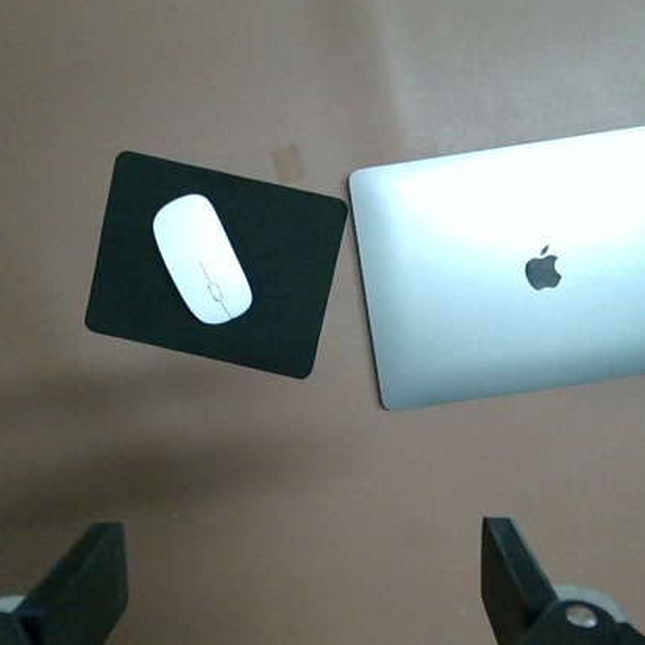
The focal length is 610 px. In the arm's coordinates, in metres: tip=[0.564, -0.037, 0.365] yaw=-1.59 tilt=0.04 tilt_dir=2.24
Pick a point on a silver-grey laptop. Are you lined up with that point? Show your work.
Silver-grey laptop: pixel (539, 266)
Spot straight below the gripper: (347, 328)
Error right in the image: about 0.166 m
Error up in the image: about 0.051 m
Image right, in the arm's axes = (cos(yaw), sin(yaw)) = (cos(-1.59), sin(-1.59)) = (-0.019, -1.000)
Image up, in the arm's axes = (-sin(yaw), cos(yaw)) = (1.000, -0.019)
Move = error right * image right + error up * image up = 0.166 * (-0.019, -1.000) + 0.051 * (1.000, -0.019) = (0.048, -0.167) m
New position = tip + move = (0.564, -0.037) + (0.048, -0.167) = (0.612, -0.204) m
Length of the move = sqrt(0.048^2 + (-0.167)^2) = 0.174 m
Lined up (within 0.02 m)? 0.174 >= 0.02, so no
